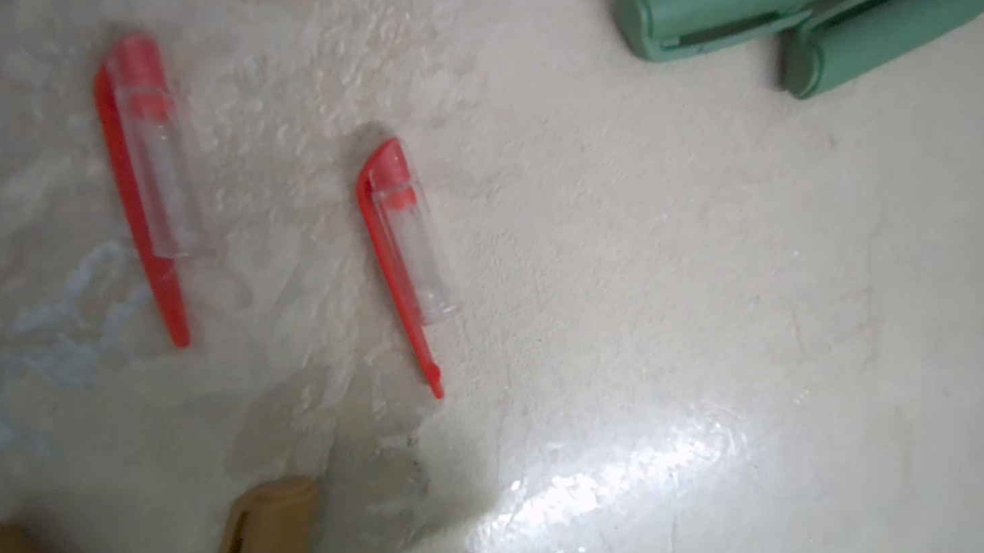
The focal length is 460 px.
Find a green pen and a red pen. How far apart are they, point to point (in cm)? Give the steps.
Green pen: at (880, 24), depth ≈ 11.1 cm
Red pen: at (392, 202), depth ≈ 9.4 cm
Difference across the image ≈ 12.4 cm
Depth difference = 11.1 - 9.4 = 1.7 cm
Total distance = sqrt(difference across the image^2 + depth difference^2) = sqrt(12.4^2 + 1.7^2) = 12.5 cm
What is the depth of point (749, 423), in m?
0.132
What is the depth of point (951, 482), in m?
0.156
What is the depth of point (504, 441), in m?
0.114
